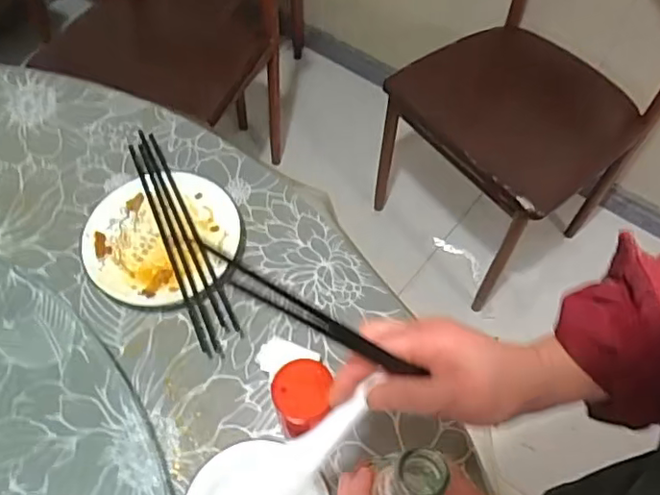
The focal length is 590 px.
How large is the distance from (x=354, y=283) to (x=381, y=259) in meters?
0.94

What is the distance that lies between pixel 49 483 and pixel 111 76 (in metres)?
1.02

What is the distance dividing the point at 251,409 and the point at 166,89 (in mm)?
1003

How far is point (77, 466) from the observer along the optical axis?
501 millimetres

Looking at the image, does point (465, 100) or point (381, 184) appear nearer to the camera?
point (465, 100)

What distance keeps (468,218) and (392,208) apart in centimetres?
20.6

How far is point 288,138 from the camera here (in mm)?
1767

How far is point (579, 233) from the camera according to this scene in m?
1.53

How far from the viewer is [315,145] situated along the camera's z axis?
179.0cm

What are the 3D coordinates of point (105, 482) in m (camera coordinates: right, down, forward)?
(-0.189, 0.197, 0.493)

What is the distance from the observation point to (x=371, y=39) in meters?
1.76

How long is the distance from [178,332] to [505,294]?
1033 mm

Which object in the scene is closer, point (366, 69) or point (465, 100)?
point (465, 100)

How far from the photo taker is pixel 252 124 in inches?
67.50

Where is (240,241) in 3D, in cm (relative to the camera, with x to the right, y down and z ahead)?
(-9.3, -0.6, 61.2)

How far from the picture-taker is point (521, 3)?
127.0 cm

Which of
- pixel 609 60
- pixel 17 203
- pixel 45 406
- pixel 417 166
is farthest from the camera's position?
pixel 417 166

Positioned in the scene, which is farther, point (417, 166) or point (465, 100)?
point (417, 166)

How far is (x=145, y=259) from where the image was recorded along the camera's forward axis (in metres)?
0.60

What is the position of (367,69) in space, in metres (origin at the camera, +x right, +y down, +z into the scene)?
(0.118, -0.559, 1.858)

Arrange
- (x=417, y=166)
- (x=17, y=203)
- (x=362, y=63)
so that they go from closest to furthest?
(x=17, y=203) < (x=417, y=166) < (x=362, y=63)

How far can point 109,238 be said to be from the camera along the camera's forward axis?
0.61m

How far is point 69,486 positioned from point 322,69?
5.089ft
